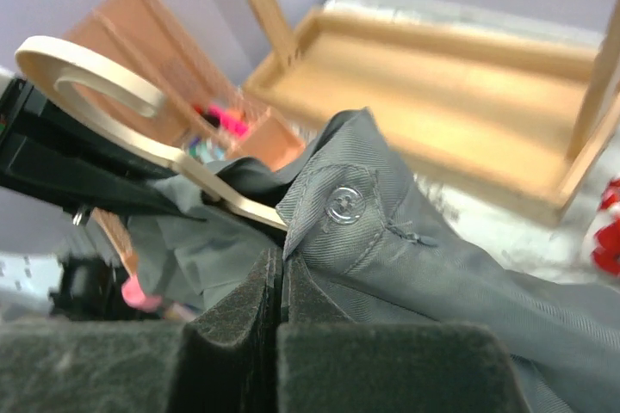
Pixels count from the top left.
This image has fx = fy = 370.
If the robot picked up the grey cloth seen at (391, 264), which way would it have to carry it in the image to reach the snap button, down or up? Answer: Up
Is the snap button narrow enough to fit between fingers that open to 2.6 cm? Return a boolean. Answer: True
